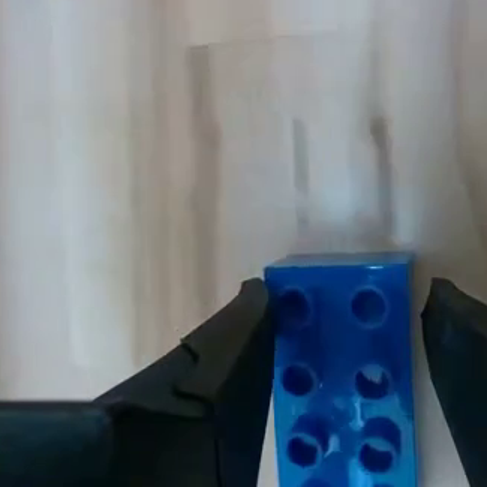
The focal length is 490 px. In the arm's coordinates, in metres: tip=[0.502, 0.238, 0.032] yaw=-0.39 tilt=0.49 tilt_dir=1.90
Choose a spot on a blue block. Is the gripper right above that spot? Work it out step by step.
Blue block: at (340, 360)
Going straight down, the gripper lands at: (347, 306)
Gap right in the image ≈ 0.001 m
Gap up in the image ≈ -0.009 m
Image right, in the arm's axes = (cos(yaw), sin(yaw)) = (cos(-0.39), sin(-0.39)) = (0.925, -0.380)
Image up, in the arm's axes = (-sin(yaw), cos(yaw)) = (0.380, 0.925)
Move = gap right × image right + gap up × image up = 0.001 × (0.925, -0.380) + (-0.009) × (0.380, 0.925) = (-0.002, -0.009) m
Goal = tip + move = (0.502, 0.238) + (-0.002, -0.009) = (0.500, 0.229) m
Length of the move = √((-0.002)² + (-0.009)²) = 0.009 m
Lined up (within 0.02 m)? 0.009 < 0.02, so yes
